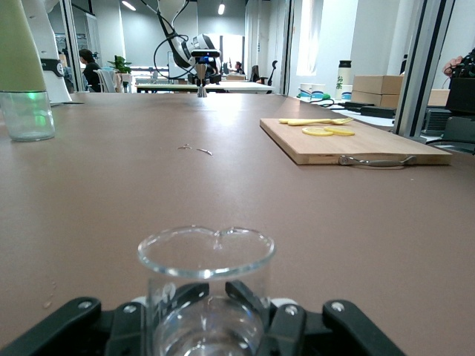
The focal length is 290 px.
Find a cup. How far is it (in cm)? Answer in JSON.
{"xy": [208, 300], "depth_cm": 12.8}
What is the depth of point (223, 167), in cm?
38.8
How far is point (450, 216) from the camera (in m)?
0.266
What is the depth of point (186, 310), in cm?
11.9
